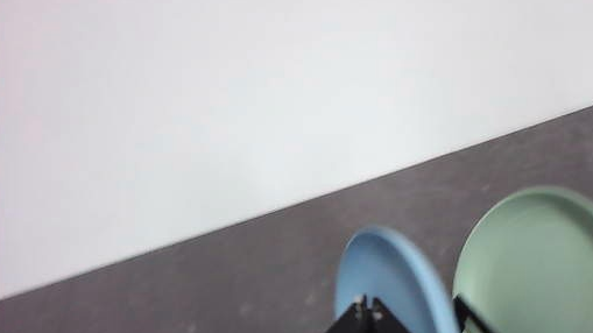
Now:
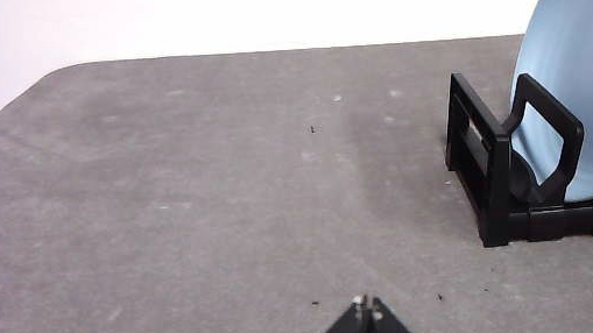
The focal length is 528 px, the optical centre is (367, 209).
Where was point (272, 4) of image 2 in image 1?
[108, 222]
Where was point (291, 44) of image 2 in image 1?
[137, 249]
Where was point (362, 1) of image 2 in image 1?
[197, 198]
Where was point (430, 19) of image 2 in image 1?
[264, 195]
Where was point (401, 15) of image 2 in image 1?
[236, 199]
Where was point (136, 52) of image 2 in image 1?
out of view
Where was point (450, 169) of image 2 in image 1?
out of view
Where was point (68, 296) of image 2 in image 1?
out of view
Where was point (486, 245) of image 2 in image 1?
out of view
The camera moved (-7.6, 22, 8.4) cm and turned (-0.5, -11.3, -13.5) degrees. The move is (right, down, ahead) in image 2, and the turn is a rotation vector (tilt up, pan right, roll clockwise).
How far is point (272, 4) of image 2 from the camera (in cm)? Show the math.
Same point in image 1: (108, 222)
Lens distortion: small
With the camera's turn undone = (108, 222) rotated by (0.5, 11.3, 13.5) degrees = (231, 172)
Parallax in y = 172 - 4 = 168 px
Pixels from centre = 172 - 209 = -37 px
Depth = (focal length × move down - pixels from centre × move ahead) / parallax = (528 × 22 - (-37) × 8.4) / 168 = (11616 - (-310.8)) / 168 = 11926.8 / 168 = 71.0 cm
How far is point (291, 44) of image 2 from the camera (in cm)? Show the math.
Same point in image 1: (137, 249)
Lens distortion: small
With the camera's turn undone = (137, 249) rotated by (0.5, 11.3, 13.5) degrees = (249, 202)
Parallax in y = 202 - 44 = 158 px
Pixels from centre = 202 - 209 = -7 px
Depth = (focal length × move down - pixels from centre × move ahead) / parallax = (528 × 22 - (-7) × 8.4) / 158 = (11616 - (-58.8)) / 158 = 11674.8 / 158 = 73.9 cm
